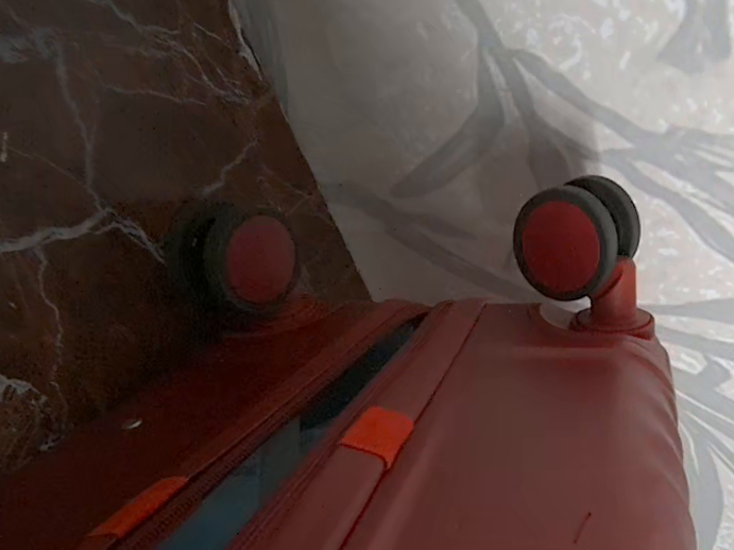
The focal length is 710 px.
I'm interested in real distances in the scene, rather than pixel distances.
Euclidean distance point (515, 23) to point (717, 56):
11.2 centimeters.
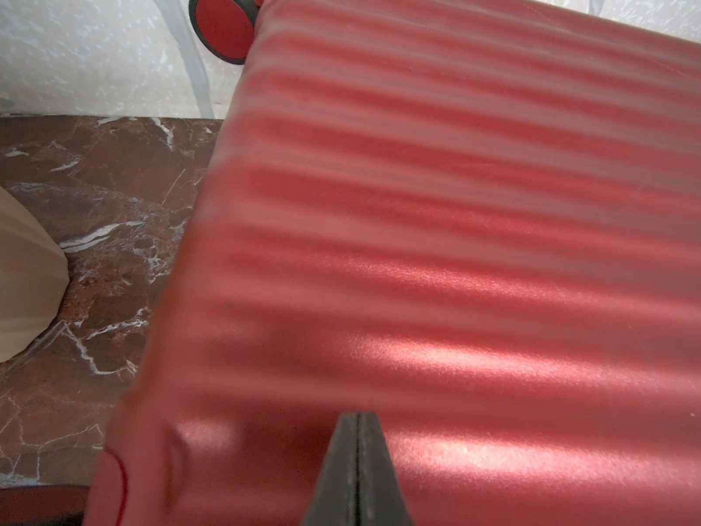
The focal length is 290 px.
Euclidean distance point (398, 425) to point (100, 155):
48.7 centimeters.
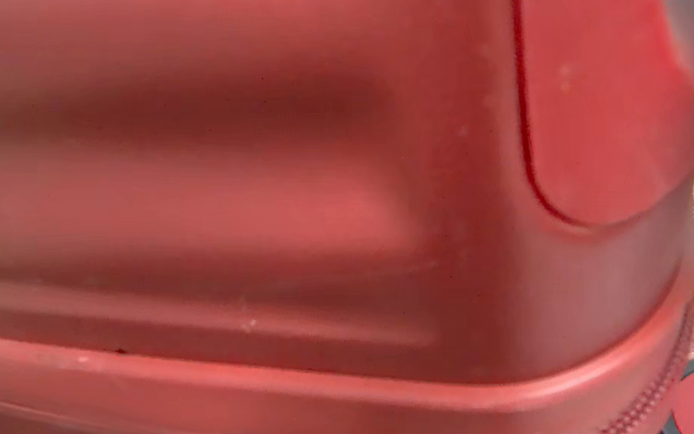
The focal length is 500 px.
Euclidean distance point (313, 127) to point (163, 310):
5.4 centimeters.
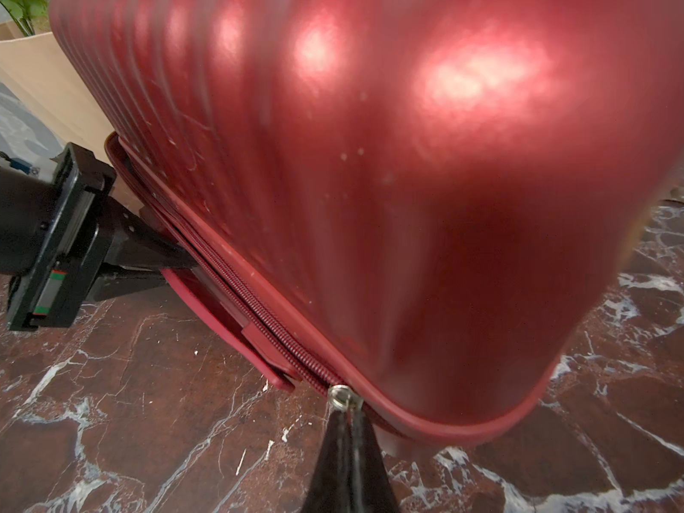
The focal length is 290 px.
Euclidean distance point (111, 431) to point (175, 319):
9.9 centimeters.
